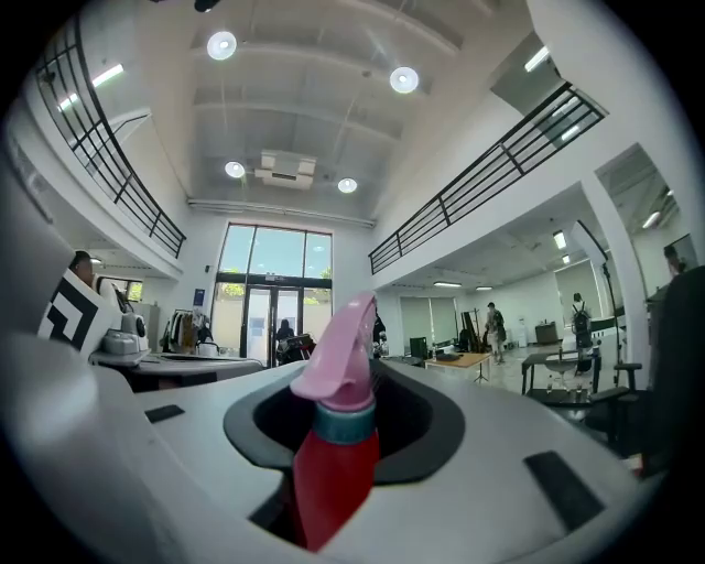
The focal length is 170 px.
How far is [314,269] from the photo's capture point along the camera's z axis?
8.443 ft

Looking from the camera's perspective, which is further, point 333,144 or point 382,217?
point 382,217

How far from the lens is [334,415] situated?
76 millimetres

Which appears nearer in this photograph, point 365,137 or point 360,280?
point 365,137

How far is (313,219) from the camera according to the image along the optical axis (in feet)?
8.572

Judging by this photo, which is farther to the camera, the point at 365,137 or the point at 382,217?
the point at 382,217

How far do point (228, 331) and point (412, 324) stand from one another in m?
3.024

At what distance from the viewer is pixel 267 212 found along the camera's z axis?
234.6 cm

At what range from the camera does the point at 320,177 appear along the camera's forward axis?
2360 mm

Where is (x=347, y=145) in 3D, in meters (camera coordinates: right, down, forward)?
(-0.087, -1.928, 1.900)

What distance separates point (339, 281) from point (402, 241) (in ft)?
3.619

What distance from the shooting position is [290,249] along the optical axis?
251.6 centimetres

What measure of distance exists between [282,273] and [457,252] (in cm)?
227.0

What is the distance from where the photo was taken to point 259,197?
2240mm

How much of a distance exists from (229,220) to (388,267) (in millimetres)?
2577

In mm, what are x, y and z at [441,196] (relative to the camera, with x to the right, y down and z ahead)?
(890, -910, 1468)

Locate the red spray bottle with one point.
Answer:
(336, 440)

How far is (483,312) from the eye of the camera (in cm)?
296.4
